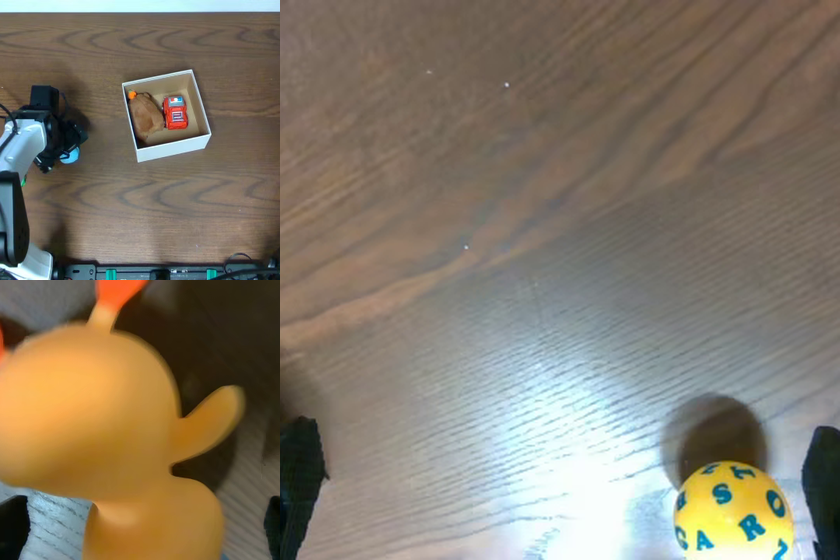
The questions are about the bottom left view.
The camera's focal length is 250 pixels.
### The orange toy at pixel 87,428 — left of the gripper or not?
A) No B) Yes
B)

